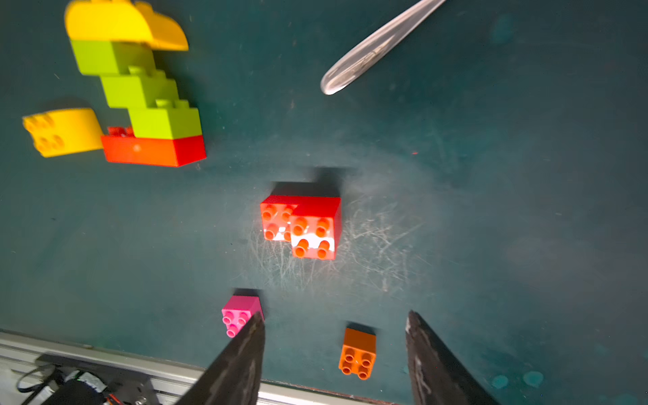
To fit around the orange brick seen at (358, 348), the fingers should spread 32 millimetres.
